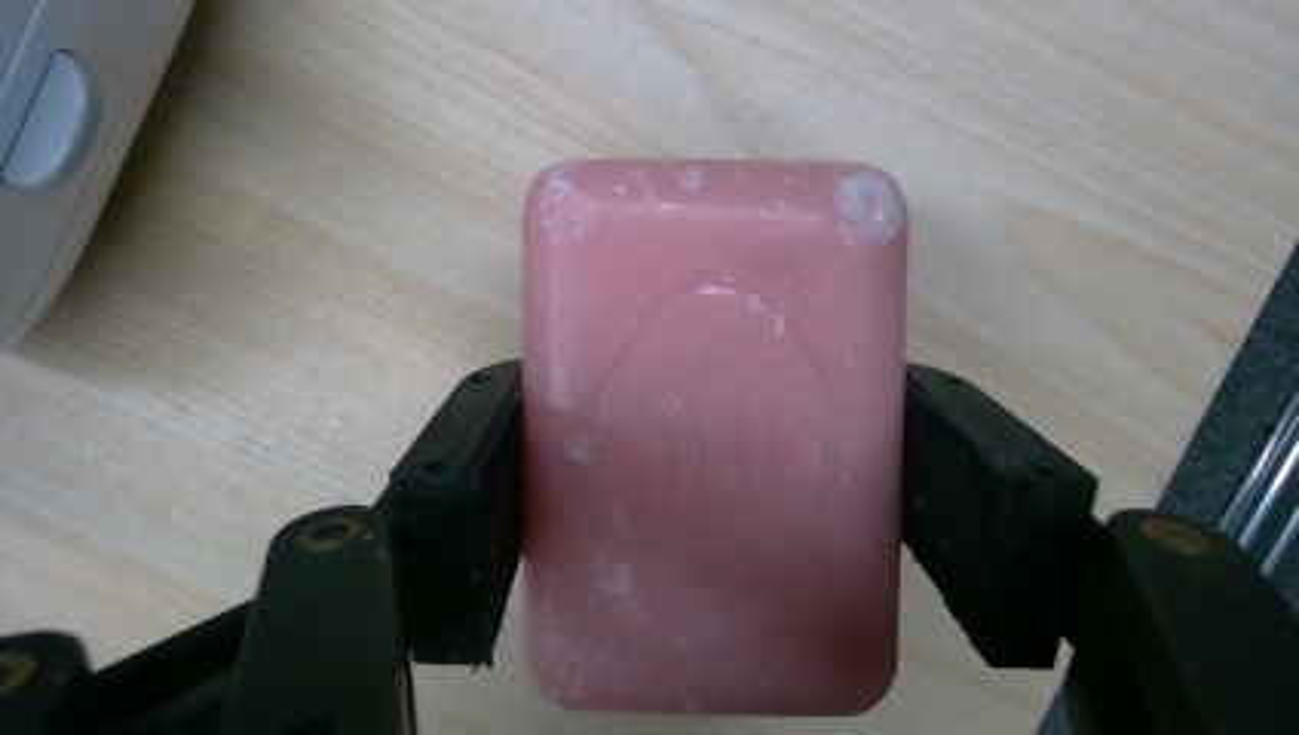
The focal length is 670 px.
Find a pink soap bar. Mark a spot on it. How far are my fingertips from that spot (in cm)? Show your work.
Where the fingertips would meet: at (701, 405), depth ≈ 11.2 cm
Pink soap bar: at (715, 267), depth ≈ 8.0 cm
Forward = object depth − fingertip depth = 8.0 − 11.2 = -3.2 cm
Right of the fingertips ≈ -0.1 cm
Down from the fingertips ≈ -1.8 cm
Distance = √(forward² + right² + down²) = √((-3.2)² + (-0.1)² + (-1.8)²) = 3.7 cm
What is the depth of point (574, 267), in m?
0.081
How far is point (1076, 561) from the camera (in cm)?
6.9
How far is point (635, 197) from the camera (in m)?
0.080
